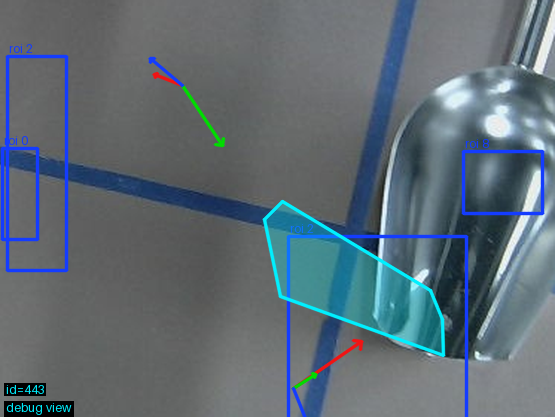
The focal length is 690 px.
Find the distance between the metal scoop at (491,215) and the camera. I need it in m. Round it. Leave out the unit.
0.34
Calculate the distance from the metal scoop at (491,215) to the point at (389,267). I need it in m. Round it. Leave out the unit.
0.06
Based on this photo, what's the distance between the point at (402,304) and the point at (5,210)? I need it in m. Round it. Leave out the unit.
0.21
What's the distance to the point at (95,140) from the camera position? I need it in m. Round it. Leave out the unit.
0.37
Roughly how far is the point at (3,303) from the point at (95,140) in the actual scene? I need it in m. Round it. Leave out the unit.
0.10
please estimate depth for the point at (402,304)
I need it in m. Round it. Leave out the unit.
0.36
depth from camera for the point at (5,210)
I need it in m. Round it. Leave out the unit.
0.36
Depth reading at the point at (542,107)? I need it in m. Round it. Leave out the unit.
0.33
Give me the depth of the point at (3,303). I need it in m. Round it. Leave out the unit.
0.36
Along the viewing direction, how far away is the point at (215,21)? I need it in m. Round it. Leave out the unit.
0.37
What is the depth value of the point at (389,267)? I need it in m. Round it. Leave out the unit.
0.35
